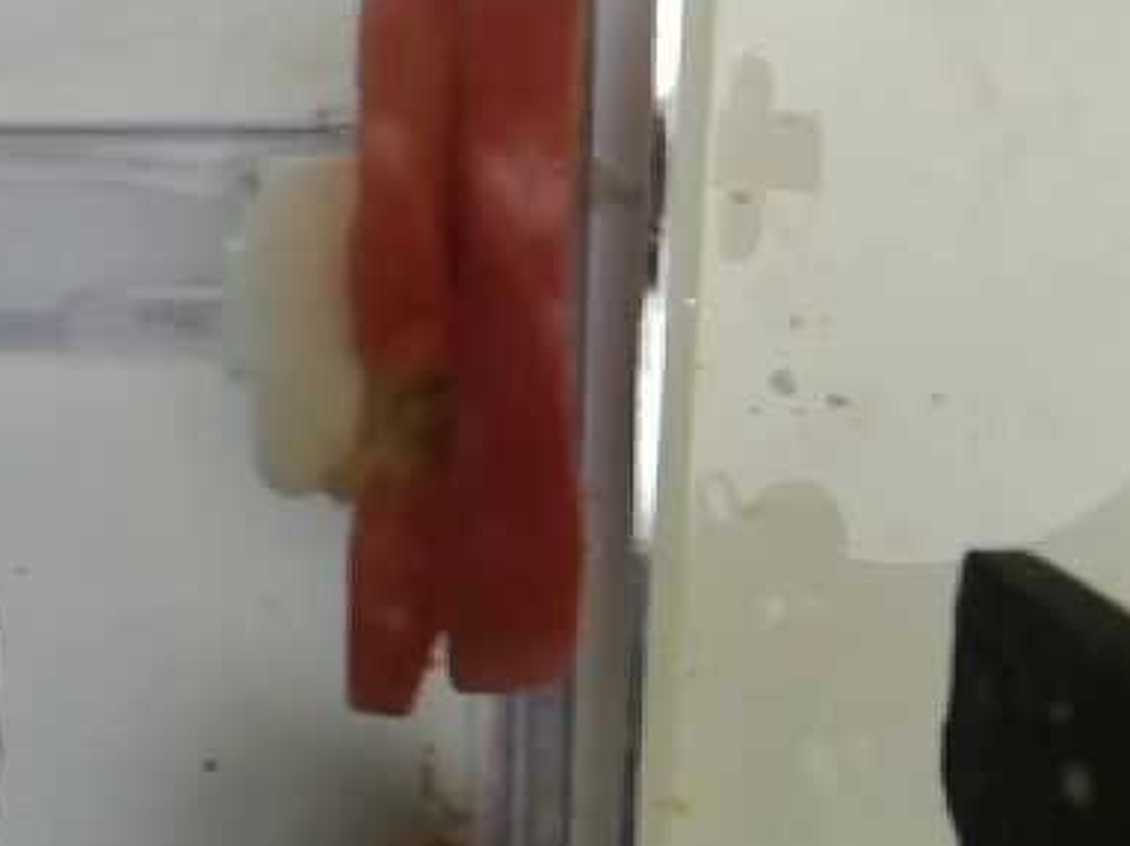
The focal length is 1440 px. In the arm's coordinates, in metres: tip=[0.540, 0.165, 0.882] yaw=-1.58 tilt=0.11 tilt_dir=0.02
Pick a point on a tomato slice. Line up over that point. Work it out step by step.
Tomato slice: pixel (513, 504)
Going straight down, the gripper lands at: (468, 489)
Gap right in the picture: about 0.005 m
Gap up in the picture: about -0.001 m
Picture right, in the arm's axes = (cos(yaw), sin(yaw)) = (cos(-1.58), sin(-1.58)) = (-0.009, -1.000)
Picture up, in the arm's axes = (-sin(yaw), cos(yaw)) = (1.000, -0.009)
Move = gap right * picture right + gap up * picture up = 0.005 * (-0.009, -1.000) + (-0.001) * (1.000, -0.009) = (-0.001, -0.005) m
Goal = tip + move = (0.540, 0.165) + (-0.001, -0.005) = (0.539, 0.160) m
Length of the move = sqrt((-0.001)^2 + (-0.005)^2) = 0.005 m
Lined up to begin with (within 0.02 m)? 0.005 < 0.02, so yes
